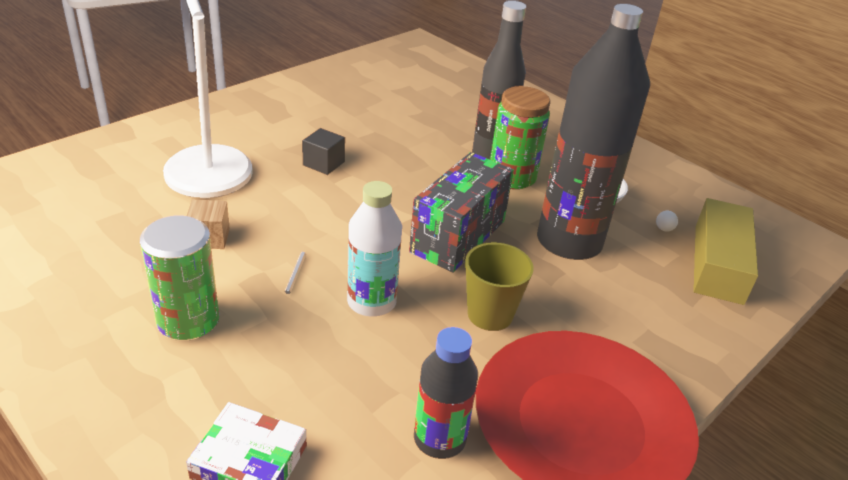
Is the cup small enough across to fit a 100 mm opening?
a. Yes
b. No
a.
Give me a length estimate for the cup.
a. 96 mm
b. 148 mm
a.
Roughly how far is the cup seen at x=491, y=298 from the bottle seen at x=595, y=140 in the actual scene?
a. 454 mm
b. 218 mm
b.
